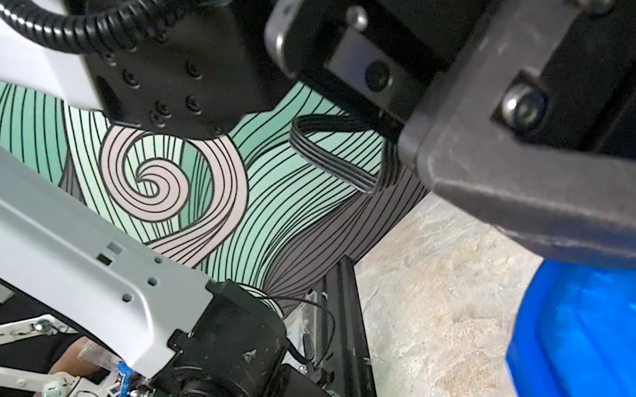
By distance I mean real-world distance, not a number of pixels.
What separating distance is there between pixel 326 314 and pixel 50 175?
1.207 ft

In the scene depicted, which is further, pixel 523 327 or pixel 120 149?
pixel 120 149

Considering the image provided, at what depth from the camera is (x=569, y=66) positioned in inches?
3.00

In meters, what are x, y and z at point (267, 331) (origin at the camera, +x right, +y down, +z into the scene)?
(-0.036, 0.095, 0.354)

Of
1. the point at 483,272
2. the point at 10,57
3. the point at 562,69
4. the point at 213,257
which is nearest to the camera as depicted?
the point at 562,69

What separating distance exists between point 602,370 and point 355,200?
1.905 ft

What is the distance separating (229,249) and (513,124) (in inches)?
24.62

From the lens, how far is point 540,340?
8.9 cm

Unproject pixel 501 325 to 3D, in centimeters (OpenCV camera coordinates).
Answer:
(13.6, 8.7, 31.2)

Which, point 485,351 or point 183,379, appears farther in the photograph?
point 183,379

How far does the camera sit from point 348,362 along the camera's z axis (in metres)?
0.446

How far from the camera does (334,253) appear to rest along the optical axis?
680 millimetres

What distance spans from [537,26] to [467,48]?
0.046 ft

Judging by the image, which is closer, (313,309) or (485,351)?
(485,351)

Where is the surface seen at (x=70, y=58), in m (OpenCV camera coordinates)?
(-0.091, -0.048, 0.213)

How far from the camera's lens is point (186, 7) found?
0.553 ft

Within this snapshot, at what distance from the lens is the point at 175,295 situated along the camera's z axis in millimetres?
345

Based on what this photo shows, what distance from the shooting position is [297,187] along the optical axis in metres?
0.652

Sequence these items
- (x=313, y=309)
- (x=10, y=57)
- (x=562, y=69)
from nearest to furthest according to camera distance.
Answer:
(x=562, y=69)
(x=10, y=57)
(x=313, y=309)

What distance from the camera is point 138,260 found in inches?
13.55

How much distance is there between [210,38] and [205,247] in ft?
1.739

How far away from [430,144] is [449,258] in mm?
376

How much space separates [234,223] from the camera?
26.27 inches
